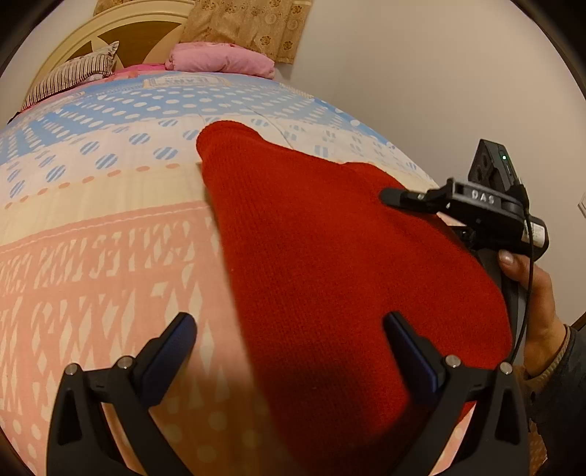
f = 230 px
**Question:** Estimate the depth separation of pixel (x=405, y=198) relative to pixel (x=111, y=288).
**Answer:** 2.7 inches

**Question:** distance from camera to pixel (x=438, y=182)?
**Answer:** 43.4 inches

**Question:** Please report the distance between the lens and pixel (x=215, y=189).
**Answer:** 6.2 inches

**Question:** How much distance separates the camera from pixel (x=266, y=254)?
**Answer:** 4.6 inches

